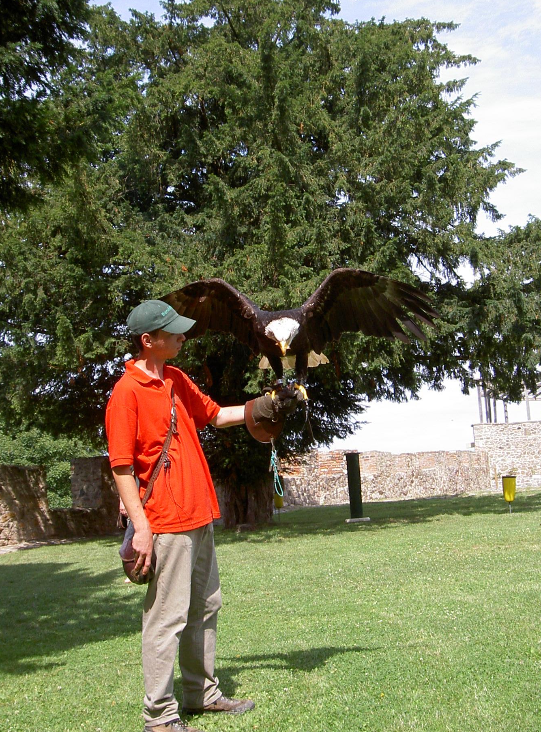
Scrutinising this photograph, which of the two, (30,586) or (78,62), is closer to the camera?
(78,62)

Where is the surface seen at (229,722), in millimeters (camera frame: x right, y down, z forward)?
(-207, 1788, 3793)

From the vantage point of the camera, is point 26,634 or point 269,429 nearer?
point 269,429

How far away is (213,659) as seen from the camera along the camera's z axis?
396 cm

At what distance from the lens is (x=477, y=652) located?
15.5 ft

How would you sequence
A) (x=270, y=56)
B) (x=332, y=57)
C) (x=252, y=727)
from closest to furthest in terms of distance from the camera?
(x=252, y=727)
(x=270, y=56)
(x=332, y=57)

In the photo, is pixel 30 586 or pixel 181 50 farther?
pixel 181 50

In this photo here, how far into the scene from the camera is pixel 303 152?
45.2ft

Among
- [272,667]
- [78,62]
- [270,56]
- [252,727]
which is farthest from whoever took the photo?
[270,56]

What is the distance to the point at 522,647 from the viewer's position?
15.5 feet

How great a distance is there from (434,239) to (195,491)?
11712 mm

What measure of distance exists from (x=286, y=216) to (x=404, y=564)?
6946mm

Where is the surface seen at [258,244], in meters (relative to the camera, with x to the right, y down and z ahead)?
(-0.21, -2.17, 13.32)

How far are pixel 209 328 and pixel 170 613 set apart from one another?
375cm

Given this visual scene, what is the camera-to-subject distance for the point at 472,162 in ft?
50.9

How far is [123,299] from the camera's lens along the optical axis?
47.3ft

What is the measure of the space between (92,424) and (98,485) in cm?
300

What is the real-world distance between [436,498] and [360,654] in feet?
72.8

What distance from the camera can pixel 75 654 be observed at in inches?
221

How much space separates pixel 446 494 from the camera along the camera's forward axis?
28.9 m

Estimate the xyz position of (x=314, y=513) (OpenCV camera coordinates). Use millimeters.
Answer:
(1299, 4314, 21998)

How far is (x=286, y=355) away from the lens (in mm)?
5294

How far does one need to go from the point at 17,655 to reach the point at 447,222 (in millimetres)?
11625
